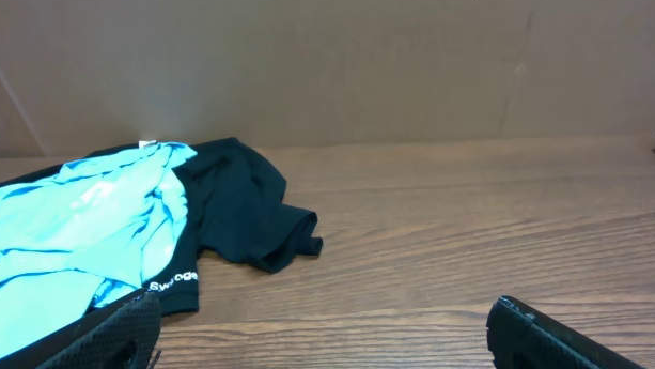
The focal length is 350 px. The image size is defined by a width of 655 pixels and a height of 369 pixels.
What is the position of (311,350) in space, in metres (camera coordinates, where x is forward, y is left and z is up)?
(0.271, 0.013, -0.130)

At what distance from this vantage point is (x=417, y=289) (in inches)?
12.82

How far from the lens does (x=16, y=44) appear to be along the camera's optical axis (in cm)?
50.5

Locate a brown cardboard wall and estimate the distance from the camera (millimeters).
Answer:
(326, 57), 545 millimeters

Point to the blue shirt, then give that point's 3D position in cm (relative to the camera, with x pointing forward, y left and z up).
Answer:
[71,224], at (36.8, 27.5, -4.2)

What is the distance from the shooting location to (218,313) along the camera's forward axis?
30.3cm

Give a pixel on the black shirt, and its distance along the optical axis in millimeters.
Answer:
(240, 216), 395 millimeters

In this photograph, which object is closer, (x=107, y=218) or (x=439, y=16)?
(x=107, y=218)

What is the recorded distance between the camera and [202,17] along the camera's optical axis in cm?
50.2

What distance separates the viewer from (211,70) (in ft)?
1.782

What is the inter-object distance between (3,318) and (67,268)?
5.3 centimetres

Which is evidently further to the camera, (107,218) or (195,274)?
(107,218)

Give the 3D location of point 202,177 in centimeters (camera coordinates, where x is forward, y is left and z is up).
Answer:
(49.9, 18.0, 1.1)

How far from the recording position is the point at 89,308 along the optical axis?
10.73 inches

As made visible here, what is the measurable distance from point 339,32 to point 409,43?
113 mm

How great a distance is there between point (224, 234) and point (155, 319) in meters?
0.286

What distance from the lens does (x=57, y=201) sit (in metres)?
0.421

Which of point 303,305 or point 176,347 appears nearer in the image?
point 176,347

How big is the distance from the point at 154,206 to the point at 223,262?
0.118 meters

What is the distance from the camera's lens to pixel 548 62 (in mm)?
579
